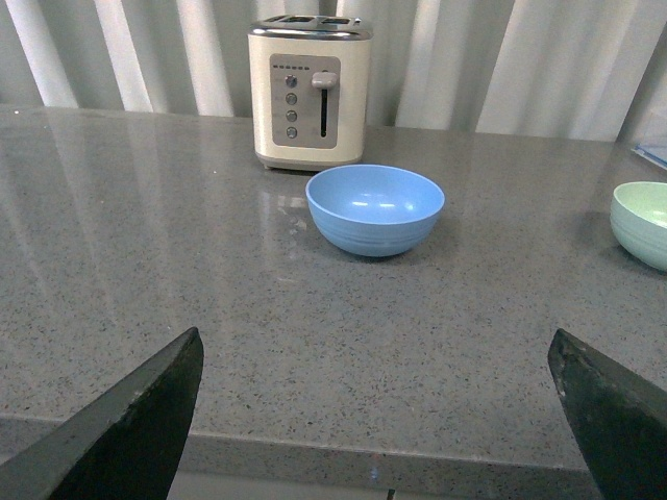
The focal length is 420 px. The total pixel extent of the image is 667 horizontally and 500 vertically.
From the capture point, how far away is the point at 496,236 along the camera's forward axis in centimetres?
44.7

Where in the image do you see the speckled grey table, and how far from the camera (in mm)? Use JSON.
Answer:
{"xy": [157, 261], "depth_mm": 384}

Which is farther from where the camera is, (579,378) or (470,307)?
(470,307)

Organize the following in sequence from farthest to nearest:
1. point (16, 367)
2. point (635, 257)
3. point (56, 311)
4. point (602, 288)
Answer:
point (635, 257) > point (602, 288) > point (56, 311) > point (16, 367)

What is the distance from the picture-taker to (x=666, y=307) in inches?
13.80

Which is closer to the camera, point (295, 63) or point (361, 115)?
point (295, 63)

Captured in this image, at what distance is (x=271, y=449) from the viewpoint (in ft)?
0.782

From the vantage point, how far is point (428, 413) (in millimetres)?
255

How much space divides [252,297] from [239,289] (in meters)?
0.017

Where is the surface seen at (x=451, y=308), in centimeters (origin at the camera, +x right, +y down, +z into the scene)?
(9.7, 4.3, 34.1)

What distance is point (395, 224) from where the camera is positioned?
346mm

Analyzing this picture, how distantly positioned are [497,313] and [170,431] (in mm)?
304

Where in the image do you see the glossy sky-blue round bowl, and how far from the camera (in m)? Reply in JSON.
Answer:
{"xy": [375, 208], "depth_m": 0.466}

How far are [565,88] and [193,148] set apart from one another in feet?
2.180

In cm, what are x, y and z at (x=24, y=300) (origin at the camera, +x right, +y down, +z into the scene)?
(-24.8, 3.6, 33.1)

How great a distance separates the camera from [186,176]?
1.843 feet

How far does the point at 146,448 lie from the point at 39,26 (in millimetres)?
962

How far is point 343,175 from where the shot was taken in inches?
17.72

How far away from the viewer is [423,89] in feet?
2.488
